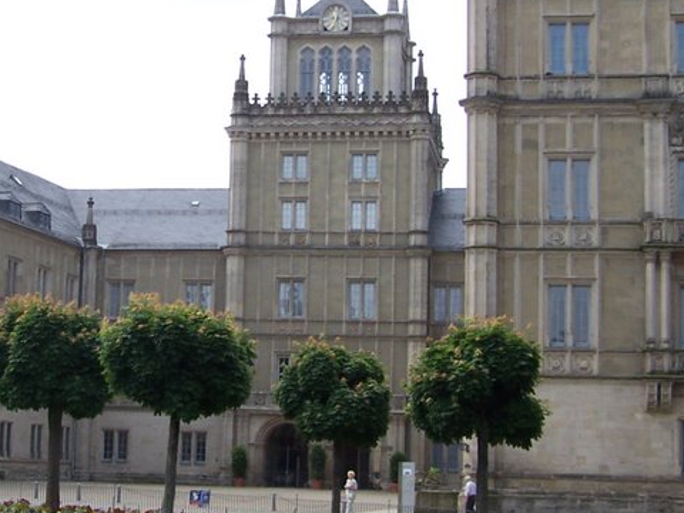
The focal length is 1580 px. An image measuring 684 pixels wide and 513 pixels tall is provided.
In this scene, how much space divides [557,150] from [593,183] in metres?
1.60

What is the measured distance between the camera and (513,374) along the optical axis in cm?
4123

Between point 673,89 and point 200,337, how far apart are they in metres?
20.4

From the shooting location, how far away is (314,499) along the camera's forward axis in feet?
221

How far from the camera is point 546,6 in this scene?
54.2 m

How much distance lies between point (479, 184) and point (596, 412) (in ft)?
27.3

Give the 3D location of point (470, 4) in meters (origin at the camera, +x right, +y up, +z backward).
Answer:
(4.34, 8.51, -53.81)

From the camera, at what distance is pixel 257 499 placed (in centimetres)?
6460

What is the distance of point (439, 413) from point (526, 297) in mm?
12467

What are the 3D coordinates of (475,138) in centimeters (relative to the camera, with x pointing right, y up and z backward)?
(442, 393, -5329)

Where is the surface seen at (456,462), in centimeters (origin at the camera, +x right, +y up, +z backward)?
(570, -1031, -8064)

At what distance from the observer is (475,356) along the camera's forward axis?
135 ft

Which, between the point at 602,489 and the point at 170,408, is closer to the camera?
the point at 170,408

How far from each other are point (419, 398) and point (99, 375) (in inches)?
369

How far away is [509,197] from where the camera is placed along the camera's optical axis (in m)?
53.7

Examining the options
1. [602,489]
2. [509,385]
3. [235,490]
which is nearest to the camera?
[509,385]

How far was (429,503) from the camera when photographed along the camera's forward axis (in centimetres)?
5673

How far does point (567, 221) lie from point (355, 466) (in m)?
29.5

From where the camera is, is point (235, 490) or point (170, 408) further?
point (235, 490)

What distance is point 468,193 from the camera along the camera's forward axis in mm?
53426

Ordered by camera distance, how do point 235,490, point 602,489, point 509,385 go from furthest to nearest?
point 235,490 → point 602,489 → point 509,385

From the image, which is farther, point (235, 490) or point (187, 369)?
point (235, 490)

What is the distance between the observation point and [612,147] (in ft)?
176
